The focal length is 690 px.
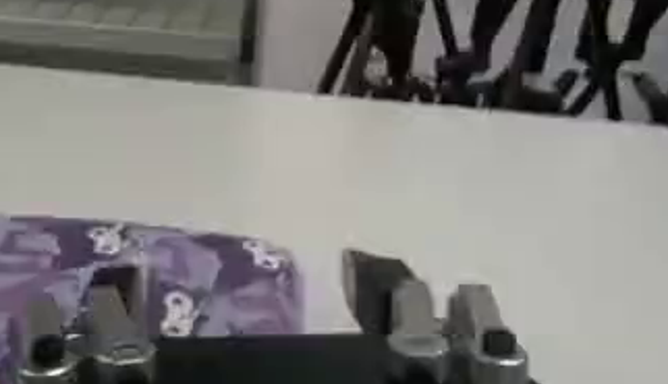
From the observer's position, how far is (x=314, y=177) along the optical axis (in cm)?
51.8

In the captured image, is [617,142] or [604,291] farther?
[617,142]

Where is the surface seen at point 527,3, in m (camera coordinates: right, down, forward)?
(0.327, -0.324, 1.208)

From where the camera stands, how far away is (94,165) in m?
0.48

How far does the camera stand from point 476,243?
46.7 cm

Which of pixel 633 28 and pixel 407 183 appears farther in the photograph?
pixel 633 28

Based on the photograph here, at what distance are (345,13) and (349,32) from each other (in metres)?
0.11

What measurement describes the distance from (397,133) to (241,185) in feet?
0.59

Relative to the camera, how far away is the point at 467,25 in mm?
1404

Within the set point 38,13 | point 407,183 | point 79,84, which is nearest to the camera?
point 407,183

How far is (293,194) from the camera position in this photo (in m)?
0.49

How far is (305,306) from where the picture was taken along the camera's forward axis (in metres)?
0.38

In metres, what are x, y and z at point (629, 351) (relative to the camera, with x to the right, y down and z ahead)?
(0.152, 0.082, 0.392)

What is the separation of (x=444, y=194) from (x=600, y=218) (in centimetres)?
10.9

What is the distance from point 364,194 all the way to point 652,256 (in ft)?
0.62

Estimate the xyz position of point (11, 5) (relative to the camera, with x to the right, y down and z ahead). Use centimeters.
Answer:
(-54.1, -31.2, 107.0)

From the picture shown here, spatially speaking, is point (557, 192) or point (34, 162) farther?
point (557, 192)

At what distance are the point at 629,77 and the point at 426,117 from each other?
0.98m

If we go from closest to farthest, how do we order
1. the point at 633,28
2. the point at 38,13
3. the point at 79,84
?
the point at 79,84
the point at 38,13
the point at 633,28

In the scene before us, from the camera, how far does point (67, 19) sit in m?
1.05

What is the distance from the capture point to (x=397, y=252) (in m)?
0.44

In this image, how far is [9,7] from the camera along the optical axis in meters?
1.06

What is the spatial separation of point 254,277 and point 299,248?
73 millimetres
